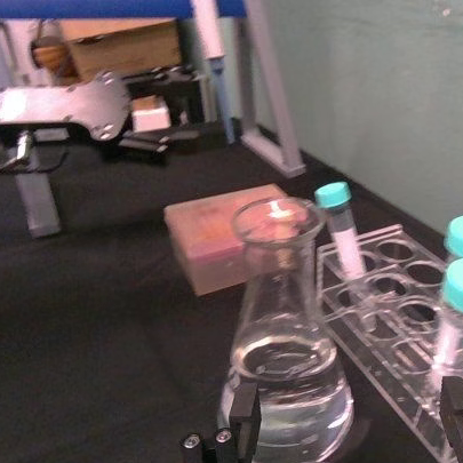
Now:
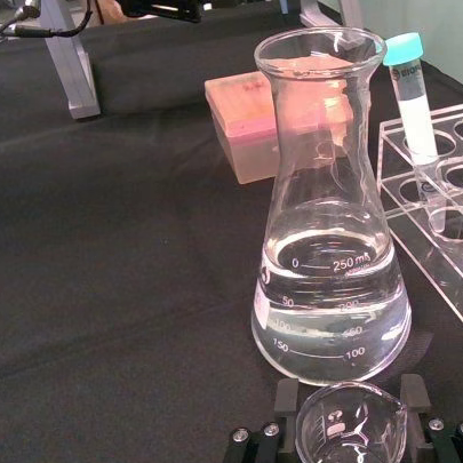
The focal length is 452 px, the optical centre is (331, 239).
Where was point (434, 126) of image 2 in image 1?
[362, 247]
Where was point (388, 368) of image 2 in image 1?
[337, 451]
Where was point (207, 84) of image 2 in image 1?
[167, 208]
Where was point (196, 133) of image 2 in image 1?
[154, 248]
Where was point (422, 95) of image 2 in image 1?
[350, 227]
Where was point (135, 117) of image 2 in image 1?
[95, 233]
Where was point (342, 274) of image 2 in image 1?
[296, 375]
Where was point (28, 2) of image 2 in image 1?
[20, 154]
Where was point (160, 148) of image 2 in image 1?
[122, 263]
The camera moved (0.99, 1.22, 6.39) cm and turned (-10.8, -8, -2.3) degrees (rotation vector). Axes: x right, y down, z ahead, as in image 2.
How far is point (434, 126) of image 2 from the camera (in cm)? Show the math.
Match in image 1: (362, 247)
Lens distortion: small
Without the rotation = (362, 247) rotated by (10.8, 8, 2.3) degrees = (429, 163)
Shift in y = 163 - 126 = 37 px
Pixels from centre = 163 - 239 = -76 px
Depth = (focal length * move down - pixels from centre * move ahead) / shift = (452 * 1.22 - (-76) * 6.39) / 37 = (551.44 - (-485.64)) / 37 = 1037.08 / 37 = 28.0 cm
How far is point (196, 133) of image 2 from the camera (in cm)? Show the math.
Match in image 1: (154, 248)
Lens distortion: small
Without the rotation = (154, 248) rotated by (10.8, 8, 2.3) degrees = (223, 158)
Shift in x = 223 - 196 = 27 px
Pixels from centre = 223 - 331 = -108 px
Depth = (focal length * move right - pixels from centre * move ahead) / shift = (452 * 0.99 - (-108) * 6.39) / 27 = (447.48 - (-690.12)) / 27 = 1137.6 / 27 = 42.1 cm
